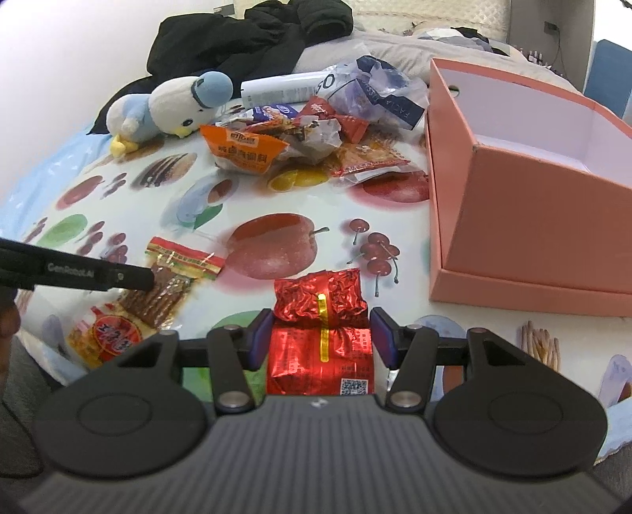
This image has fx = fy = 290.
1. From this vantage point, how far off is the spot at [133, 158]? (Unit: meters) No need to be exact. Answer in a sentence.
The spot at [133, 158] appears at a camera distance of 0.43 m.
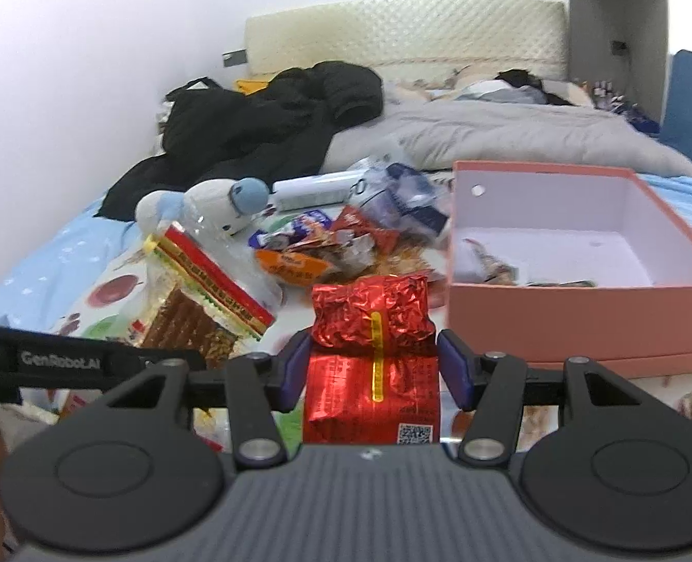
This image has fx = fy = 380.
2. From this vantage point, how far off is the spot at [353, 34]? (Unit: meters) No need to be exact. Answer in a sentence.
The spot at [353, 34] appears at a camera distance of 1.72 m.
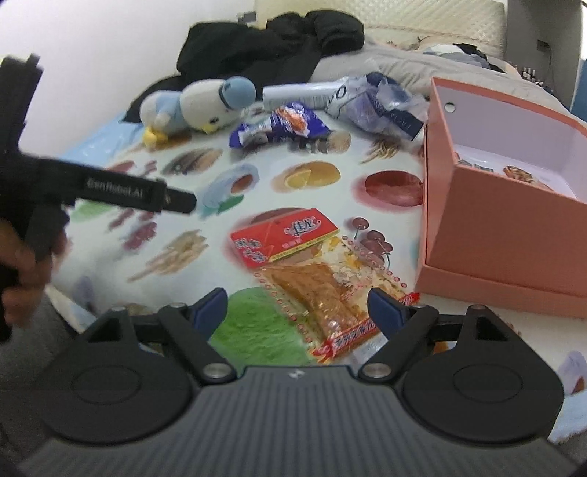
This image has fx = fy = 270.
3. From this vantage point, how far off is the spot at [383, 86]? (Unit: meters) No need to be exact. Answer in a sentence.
The spot at [383, 86] appears at a camera distance of 0.40 m.
